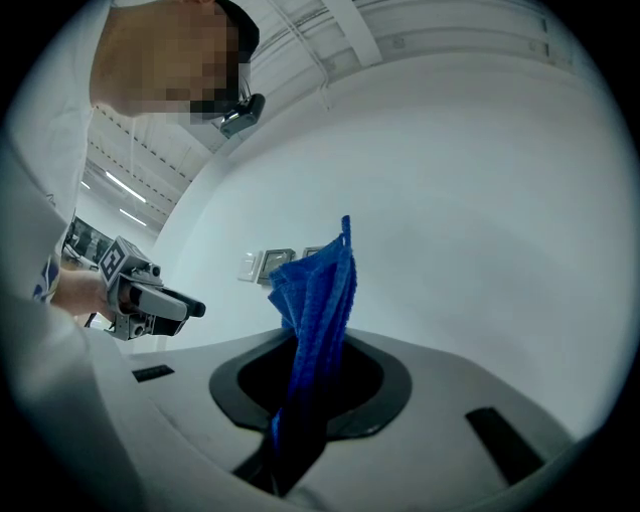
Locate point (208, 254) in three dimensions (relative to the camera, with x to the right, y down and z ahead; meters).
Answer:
(-0.492, -0.003, 0.587)

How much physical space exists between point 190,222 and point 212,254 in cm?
73.5

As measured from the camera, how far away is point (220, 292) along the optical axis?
429 millimetres

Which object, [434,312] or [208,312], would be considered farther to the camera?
[208,312]

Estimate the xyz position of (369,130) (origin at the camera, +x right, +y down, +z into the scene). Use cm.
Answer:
(14.5, -36.6, 35.3)

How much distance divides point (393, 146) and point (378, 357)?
0.396 meters

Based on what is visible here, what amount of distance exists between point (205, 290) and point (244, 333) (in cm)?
31.3

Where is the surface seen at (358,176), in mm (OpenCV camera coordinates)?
(86, -176, 308)

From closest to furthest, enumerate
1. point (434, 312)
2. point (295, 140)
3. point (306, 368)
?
point (306, 368), point (434, 312), point (295, 140)

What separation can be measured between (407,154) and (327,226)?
229 mm

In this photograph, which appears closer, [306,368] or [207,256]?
[306,368]

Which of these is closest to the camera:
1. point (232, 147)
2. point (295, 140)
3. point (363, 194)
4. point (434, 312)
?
point (434, 312)

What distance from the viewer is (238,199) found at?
2.046 feet

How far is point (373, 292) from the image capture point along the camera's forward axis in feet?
0.661

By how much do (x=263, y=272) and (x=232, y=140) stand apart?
1.435 m

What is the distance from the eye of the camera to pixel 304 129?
579mm

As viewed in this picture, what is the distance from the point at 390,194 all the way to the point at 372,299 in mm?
185

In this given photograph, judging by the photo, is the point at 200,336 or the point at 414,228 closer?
the point at 414,228

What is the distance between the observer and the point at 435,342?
136 millimetres

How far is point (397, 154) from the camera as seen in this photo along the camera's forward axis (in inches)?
10.50

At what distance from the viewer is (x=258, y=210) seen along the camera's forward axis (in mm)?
488

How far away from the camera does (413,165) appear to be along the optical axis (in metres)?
0.237

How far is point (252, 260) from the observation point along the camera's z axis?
1.312ft
